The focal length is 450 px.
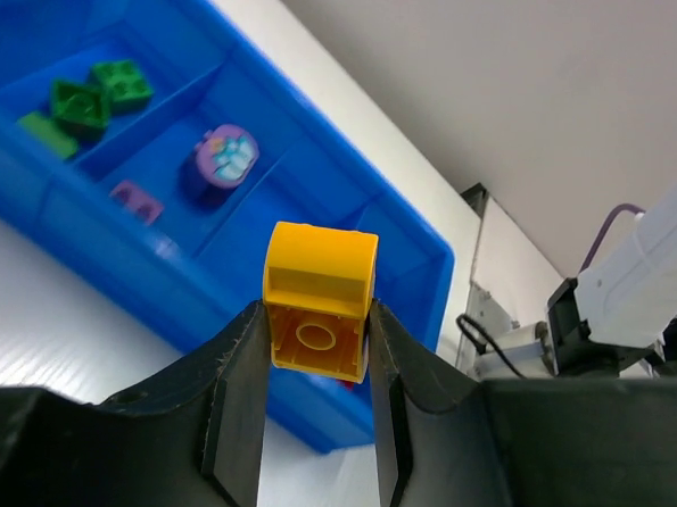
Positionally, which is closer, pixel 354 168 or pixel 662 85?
pixel 354 168

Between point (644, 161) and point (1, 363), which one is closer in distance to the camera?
point (1, 363)

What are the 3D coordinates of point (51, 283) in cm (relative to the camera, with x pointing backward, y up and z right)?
(-26.2, -1.8, -17.0)

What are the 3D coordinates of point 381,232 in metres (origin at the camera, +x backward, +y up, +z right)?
(-0.408, 0.019, 0.040)

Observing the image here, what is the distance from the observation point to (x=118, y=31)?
14.14 inches

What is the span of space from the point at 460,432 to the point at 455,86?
0.629 m

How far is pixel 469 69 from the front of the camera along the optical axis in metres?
0.585

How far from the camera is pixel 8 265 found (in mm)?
252

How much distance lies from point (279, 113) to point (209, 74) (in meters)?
0.059

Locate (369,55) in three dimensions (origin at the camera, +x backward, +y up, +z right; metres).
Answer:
(-0.610, 0.271, 0.042)

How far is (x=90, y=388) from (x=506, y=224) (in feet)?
2.007

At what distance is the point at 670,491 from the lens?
29 mm

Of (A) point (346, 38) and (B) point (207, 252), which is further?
(A) point (346, 38)

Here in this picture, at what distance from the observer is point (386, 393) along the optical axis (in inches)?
3.56

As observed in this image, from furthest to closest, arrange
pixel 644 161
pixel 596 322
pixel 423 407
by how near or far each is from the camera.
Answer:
pixel 644 161
pixel 596 322
pixel 423 407

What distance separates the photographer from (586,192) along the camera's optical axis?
641mm

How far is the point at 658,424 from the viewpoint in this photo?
3.2 centimetres

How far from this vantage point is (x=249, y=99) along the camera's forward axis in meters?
0.364

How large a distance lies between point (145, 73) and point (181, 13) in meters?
0.060

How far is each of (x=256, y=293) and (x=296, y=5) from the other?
0.440 m

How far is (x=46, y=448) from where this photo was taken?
39 mm

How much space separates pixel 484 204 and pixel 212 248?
1.531 feet

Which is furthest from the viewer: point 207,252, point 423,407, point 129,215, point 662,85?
point 662,85
